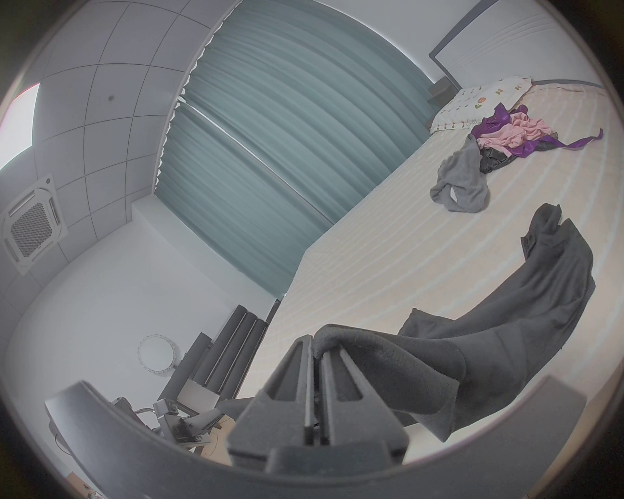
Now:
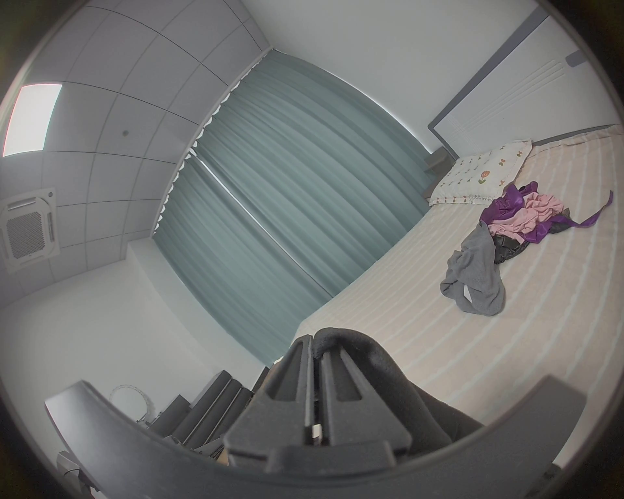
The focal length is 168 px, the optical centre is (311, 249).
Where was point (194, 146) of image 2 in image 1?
[182, 94]
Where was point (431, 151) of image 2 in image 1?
[434, 81]
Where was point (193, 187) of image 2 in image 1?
[188, 135]
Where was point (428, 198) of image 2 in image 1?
[429, 127]
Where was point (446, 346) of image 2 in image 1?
[431, 240]
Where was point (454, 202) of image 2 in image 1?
[453, 128]
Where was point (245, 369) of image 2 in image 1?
[258, 302]
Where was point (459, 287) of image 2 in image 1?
[447, 190]
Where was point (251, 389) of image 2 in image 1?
[265, 320]
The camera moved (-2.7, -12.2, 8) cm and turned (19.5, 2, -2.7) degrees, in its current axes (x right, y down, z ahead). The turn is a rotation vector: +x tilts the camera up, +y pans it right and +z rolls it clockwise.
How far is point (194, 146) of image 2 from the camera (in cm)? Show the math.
Same point in image 1: (182, 94)
Lens distortion: too large to triangulate
Estimated depth: about 172.3 cm
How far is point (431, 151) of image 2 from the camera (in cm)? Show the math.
Same point in image 1: (434, 81)
Lens distortion: too large to triangulate
Estimated depth: about 122.2 cm
